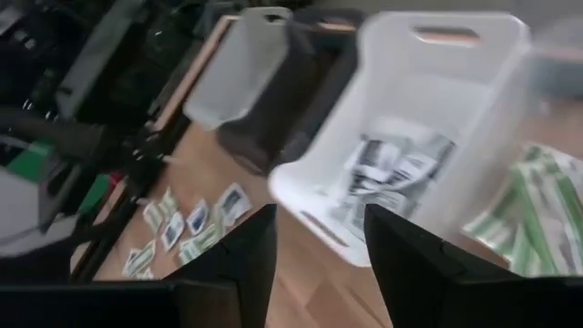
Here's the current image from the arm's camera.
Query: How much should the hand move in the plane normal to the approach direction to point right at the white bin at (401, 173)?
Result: right by 8.2cm; down by 4.5cm
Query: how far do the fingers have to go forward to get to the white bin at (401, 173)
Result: 15.0cm
